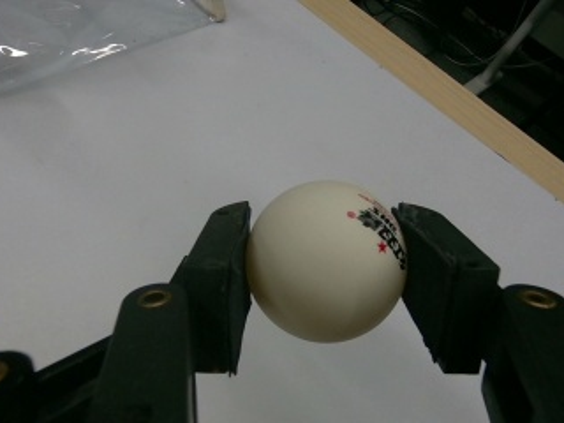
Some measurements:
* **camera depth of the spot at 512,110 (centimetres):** 144.5
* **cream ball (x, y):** 325,263
